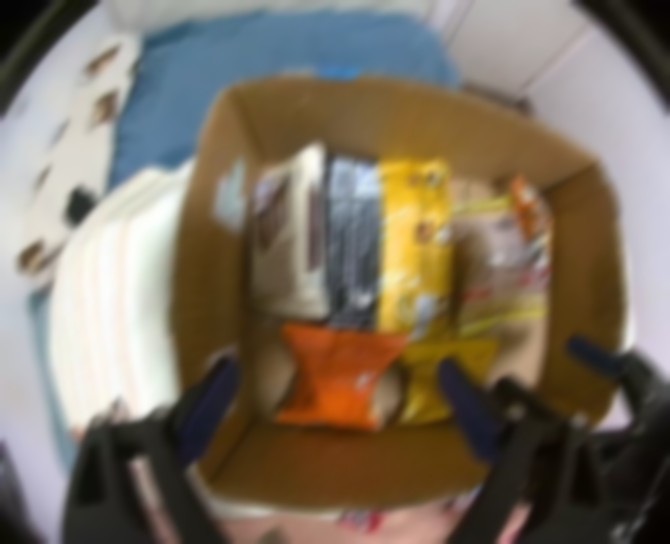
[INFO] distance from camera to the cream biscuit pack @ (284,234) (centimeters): 16.8
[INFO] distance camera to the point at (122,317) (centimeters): 17.6
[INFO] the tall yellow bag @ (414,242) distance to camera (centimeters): 17.8
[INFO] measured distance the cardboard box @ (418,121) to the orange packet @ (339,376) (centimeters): 18.8
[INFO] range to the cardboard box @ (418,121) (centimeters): 14.9
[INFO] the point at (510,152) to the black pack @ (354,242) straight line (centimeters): 16.2
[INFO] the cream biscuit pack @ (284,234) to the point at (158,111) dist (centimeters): 87.9
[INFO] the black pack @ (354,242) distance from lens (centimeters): 17.9
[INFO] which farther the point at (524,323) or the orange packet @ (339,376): point at (524,323)
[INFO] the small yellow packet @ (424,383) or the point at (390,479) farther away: small yellow packet @ (424,383)
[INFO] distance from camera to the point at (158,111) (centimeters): 57.1
